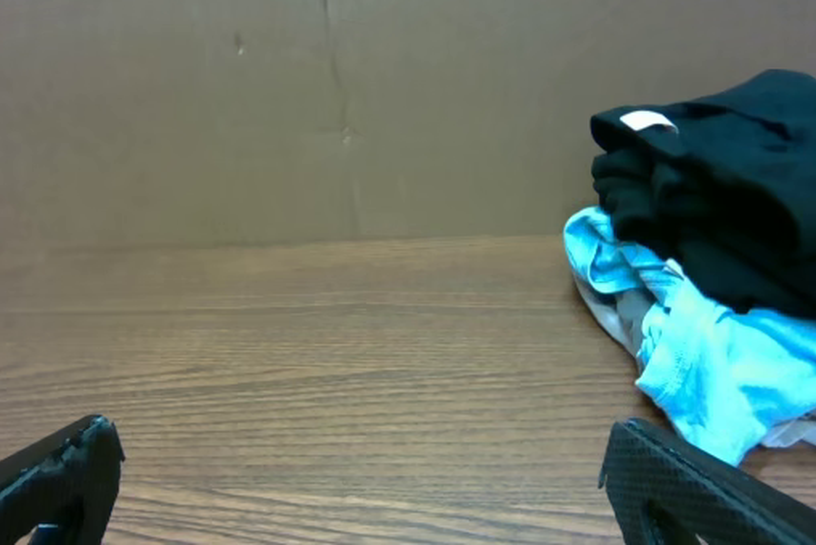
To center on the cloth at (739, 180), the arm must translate right.
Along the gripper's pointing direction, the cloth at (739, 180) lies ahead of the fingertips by 198 mm.
